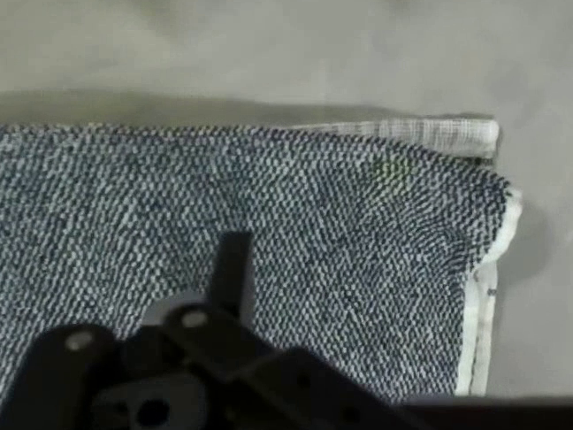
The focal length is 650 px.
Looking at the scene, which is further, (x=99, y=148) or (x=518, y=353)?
(x=518, y=353)

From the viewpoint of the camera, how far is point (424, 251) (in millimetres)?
297

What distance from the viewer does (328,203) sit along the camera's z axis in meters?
0.28

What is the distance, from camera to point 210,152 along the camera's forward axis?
0.26 m

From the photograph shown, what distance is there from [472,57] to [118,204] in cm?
16.7

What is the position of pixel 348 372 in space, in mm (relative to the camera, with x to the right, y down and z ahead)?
(30, 76, 317)

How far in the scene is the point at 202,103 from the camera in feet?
0.92

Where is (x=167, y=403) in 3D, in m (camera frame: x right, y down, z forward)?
(-0.021, 0.033, 0.117)

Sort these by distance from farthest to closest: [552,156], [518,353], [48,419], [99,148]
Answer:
1. [518,353]
2. [552,156]
3. [99,148]
4. [48,419]

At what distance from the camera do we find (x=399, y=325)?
0.32 metres

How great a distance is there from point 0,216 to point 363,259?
0.15 meters

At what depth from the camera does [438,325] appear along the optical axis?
31.6 cm

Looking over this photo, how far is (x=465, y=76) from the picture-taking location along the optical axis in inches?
11.46

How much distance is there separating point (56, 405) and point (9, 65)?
0.20 meters

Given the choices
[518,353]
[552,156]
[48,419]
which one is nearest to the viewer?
[48,419]

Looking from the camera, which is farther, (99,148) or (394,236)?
(394,236)

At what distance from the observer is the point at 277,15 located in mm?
270

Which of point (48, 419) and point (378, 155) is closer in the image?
point (48, 419)

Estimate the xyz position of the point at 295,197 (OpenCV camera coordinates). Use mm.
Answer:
(4, -7, 276)

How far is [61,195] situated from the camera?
10.24 inches

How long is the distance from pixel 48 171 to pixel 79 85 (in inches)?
1.60

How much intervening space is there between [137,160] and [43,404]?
16.6cm

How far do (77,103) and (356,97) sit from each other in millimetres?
120
